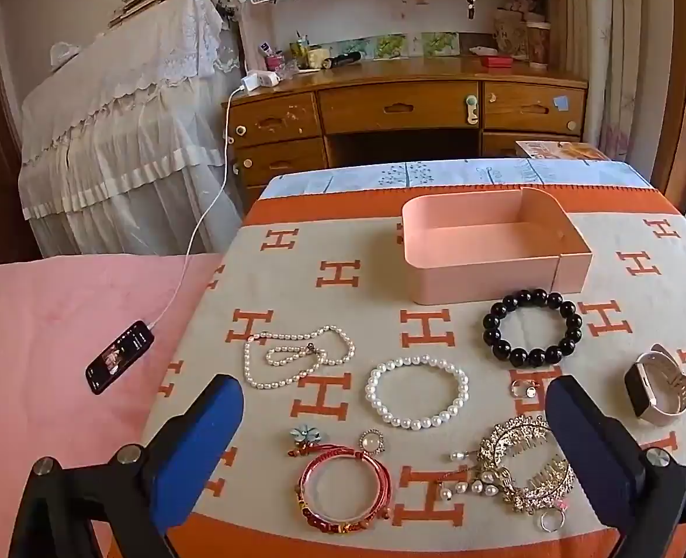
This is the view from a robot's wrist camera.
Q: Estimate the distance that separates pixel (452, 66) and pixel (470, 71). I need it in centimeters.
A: around 11.4 centimeters
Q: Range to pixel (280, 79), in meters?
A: around 1.119 meters
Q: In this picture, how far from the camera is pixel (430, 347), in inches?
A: around 11.5 inches
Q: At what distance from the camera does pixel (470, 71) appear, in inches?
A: around 35.8 inches
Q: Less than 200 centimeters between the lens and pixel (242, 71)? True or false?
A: true
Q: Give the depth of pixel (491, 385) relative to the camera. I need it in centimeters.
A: around 25.3 centimeters
